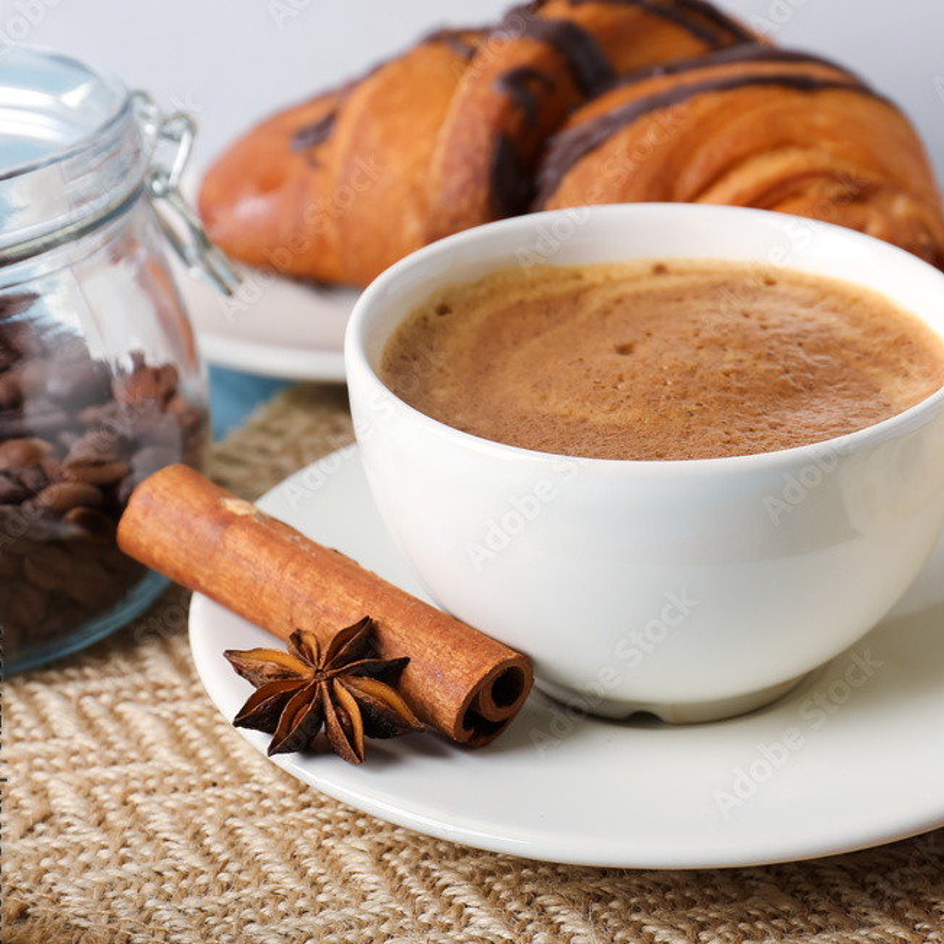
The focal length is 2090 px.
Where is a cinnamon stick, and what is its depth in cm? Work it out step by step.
Position in the image: (322, 600)
Endpoints: (131, 498), (521, 704)
Size in pixels = √((521 - 131)² + (704 - 498)²) = 441 px
Physical size ≈ 7.1 cm
Depth = focal length × physical size / size in pixels = 2090 × 7.1 / 441 = 33.6 cm
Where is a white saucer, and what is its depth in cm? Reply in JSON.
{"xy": [734, 772], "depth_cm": 31.0}
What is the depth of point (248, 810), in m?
0.328
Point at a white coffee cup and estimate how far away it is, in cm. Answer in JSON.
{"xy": [698, 529], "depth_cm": 29.6}
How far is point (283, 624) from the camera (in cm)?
33.3
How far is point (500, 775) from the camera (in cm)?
30.6
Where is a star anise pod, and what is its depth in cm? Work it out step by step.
Position in the image: (323, 692)
Endpoints: (236, 672), (406, 702)
Size in pixels = √((406 - 236)² + (702 - 672)²) = 173 px
Physical size ≈ 2.6 cm
Depth = focal length × physical size / size in pixels = 2090 × 2.6 / 173 = 31.4 cm
